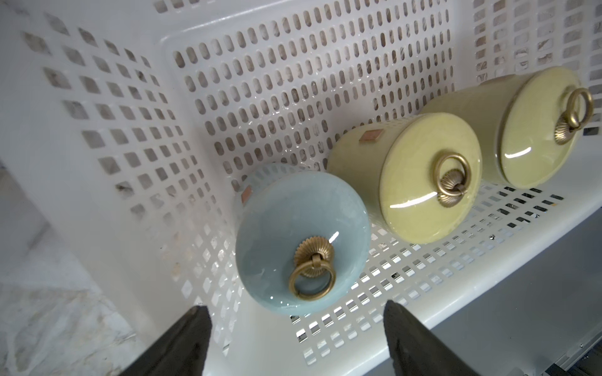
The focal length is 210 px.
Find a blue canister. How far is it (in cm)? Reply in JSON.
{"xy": [304, 229], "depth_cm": 10.6}
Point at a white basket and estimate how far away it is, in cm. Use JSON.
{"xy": [308, 69], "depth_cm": 18.0}
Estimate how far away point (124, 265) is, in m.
0.079
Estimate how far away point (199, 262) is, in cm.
11.9
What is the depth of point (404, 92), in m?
0.211
